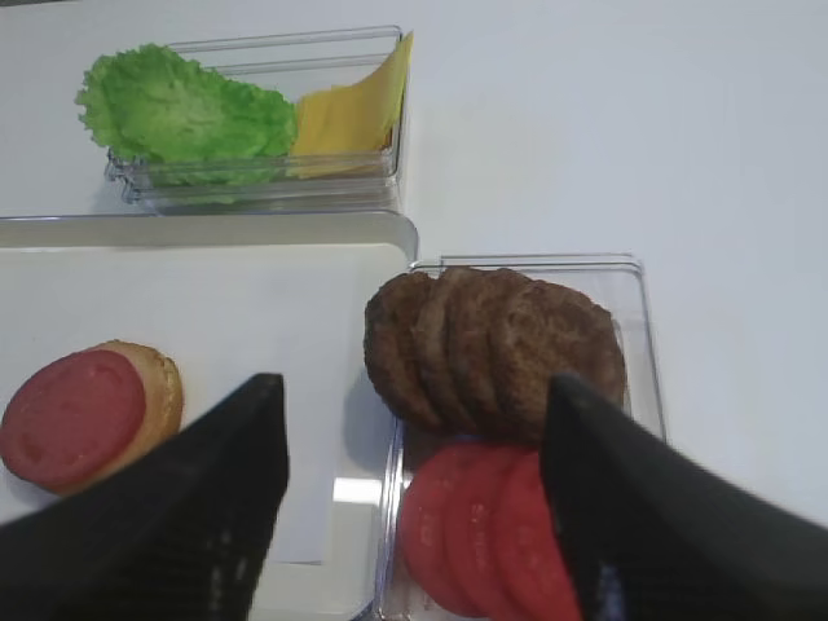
Operator: What is the fingertip distance to the red tomato slice at (527, 553), in centimeters? A rough figure will do. Reply in plain English.
Robot: It measures 20 cm.
Operator: State whether the meat patty at (392, 311) appears left or right of the gripper. Reply in plain English.
Robot: That's left.
Operator: Along the gripper's pointing direction, how far is the fingertip plane from the meat patty at (392, 311), in centimeters? A rough figure will do. Reply in plain English.
Robot: Something like 19 cm.
